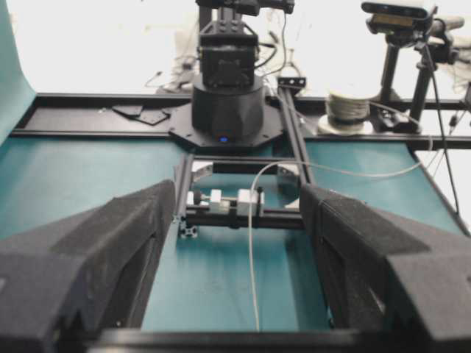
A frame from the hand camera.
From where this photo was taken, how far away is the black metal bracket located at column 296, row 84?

approximately 94.5cm

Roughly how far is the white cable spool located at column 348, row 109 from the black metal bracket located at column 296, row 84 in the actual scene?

approximately 15.8cm

